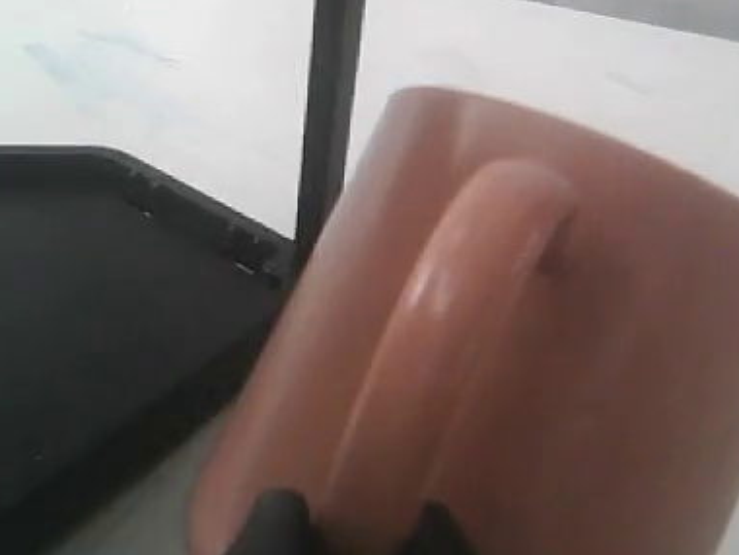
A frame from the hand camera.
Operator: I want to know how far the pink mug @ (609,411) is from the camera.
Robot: That's 11.7 cm.
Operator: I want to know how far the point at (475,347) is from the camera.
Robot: That's 10.4 cm.
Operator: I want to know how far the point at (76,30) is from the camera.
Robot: That's 51.9 cm.
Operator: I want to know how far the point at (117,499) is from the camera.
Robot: That's 26.8 cm.
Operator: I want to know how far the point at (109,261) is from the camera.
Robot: That's 33.6 cm.
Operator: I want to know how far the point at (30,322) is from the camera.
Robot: That's 30.2 cm.
